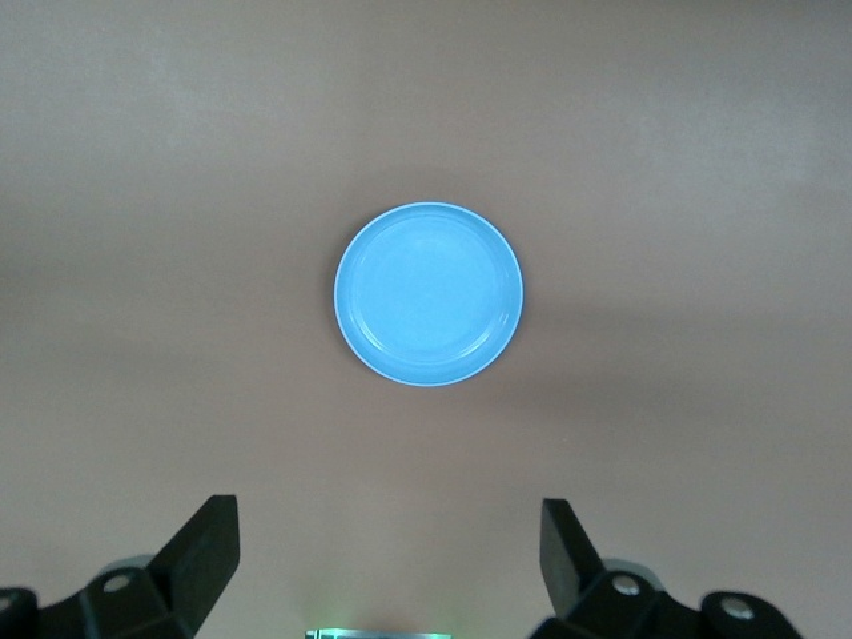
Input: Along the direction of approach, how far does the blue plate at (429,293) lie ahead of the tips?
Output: 0.399 metres
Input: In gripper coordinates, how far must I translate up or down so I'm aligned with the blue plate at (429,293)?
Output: 0.044 metres up
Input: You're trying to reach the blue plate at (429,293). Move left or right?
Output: Right
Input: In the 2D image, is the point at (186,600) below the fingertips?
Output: Yes
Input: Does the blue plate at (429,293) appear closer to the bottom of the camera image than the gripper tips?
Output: No
